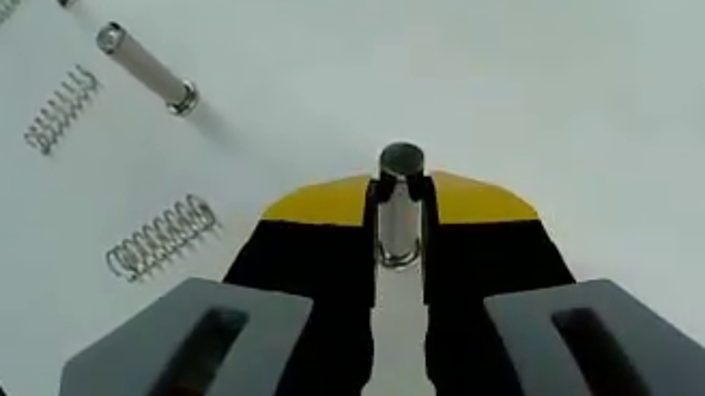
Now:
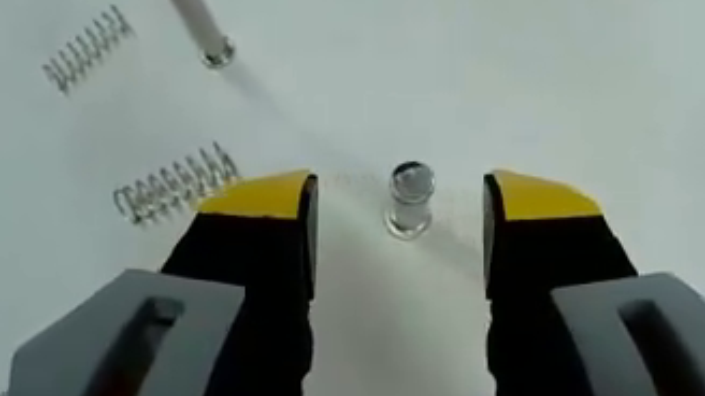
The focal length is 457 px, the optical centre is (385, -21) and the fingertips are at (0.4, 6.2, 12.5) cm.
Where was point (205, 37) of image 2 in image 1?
[165, 88]
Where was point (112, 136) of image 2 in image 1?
[95, 194]
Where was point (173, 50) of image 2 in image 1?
[138, 103]
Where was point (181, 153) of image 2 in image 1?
[161, 208]
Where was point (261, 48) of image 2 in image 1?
[222, 86]
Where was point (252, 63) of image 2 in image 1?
[216, 103]
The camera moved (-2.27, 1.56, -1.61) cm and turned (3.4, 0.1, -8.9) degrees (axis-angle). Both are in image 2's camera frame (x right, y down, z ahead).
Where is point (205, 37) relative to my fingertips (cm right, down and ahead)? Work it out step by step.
Same point in image 1: (165, 88)
Lens distortion: too large to triangulate
Estimated depth ≈ 18.0 cm
Right of the camera ≈ -7.5 cm
Down from the camera ≈ 2.4 cm
From the fingertips = (right, down, depth) − fingertips = (-7.5, 2.4, 18.0) − (0.4, 6.2, 12.5) = (-7.9, -3.8, 5.5) cm
Between the fingers? no
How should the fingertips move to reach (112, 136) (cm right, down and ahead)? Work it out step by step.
Same point in image 1: (95, 194)
Lens distortion: too large to triangulate
Estimated depth ≈ 16.8 cm
Right of the camera ≈ -12.1 cm
Down from the camera ≈ 7.0 cm
From the fingertips = (right, down, depth) − fingertips = (-12.1, 7.0, 16.8) − (0.4, 6.2, 12.5) = (-12.5, 0.8, 4.3) cm
Between the fingers? no
